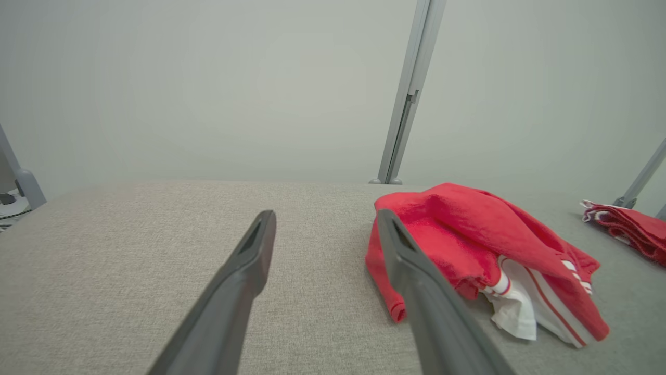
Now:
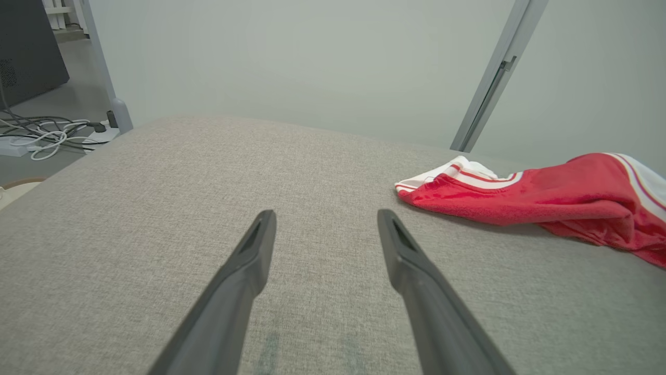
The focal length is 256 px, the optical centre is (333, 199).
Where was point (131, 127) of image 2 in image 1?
[41, 197]
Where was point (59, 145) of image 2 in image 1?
out of view
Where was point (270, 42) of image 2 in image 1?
[186, 97]
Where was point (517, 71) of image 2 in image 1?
[421, 102]
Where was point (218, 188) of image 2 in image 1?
[117, 279]
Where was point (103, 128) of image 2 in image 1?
[11, 198]
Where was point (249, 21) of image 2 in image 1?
[160, 79]
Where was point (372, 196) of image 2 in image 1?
[285, 256]
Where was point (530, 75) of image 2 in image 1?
[433, 104]
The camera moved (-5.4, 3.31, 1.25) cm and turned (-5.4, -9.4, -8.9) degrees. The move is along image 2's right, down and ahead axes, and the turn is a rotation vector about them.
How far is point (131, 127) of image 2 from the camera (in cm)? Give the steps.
In image 1: (41, 197)
Lens distortion: too large to triangulate
Depth by eye ≈ 77.6 cm
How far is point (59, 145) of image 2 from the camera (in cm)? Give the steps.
In image 1: out of view, so can't triangulate
Depth by eye ≈ 92.1 cm
